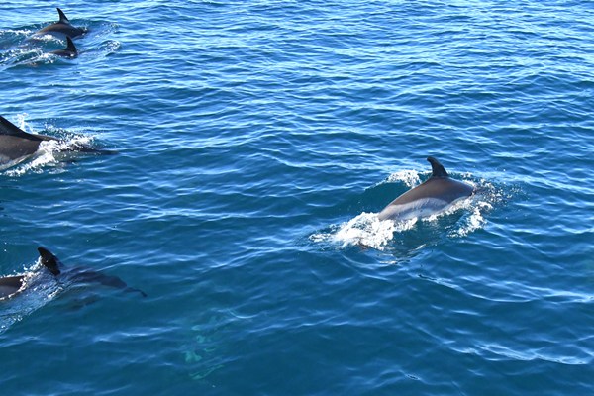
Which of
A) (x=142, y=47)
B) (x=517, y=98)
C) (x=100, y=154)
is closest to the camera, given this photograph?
(x=100, y=154)

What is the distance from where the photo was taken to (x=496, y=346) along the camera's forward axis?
1570cm

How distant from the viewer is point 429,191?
2058cm

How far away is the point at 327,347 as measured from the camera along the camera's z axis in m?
15.5

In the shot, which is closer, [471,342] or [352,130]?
[471,342]

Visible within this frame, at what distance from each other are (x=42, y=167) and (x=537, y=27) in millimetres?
26834

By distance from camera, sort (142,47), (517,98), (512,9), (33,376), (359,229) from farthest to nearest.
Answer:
(512,9)
(142,47)
(517,98)
(359,229)
(33,376)

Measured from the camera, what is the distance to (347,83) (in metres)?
31.1

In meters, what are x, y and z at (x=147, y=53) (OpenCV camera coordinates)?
(-6.94, -6.67, 35.19)

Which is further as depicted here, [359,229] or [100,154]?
[100,154]

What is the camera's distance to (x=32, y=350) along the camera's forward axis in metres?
15.4

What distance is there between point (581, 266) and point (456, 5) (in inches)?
1118

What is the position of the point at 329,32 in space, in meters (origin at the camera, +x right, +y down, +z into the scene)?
(1.62, -8.35, 38.28)

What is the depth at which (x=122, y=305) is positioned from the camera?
55.6ft

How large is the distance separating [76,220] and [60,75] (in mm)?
13353

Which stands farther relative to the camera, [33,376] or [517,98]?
[517,98]

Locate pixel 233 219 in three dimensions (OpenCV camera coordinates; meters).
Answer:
(-1.75, 0.58, 20.88)

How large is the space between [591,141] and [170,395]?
1843 centimetres

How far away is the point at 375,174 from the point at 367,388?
10061 mm

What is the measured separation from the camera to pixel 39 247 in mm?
18484

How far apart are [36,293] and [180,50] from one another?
67.0ft

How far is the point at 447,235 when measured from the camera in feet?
65.9

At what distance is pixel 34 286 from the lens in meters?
17.2
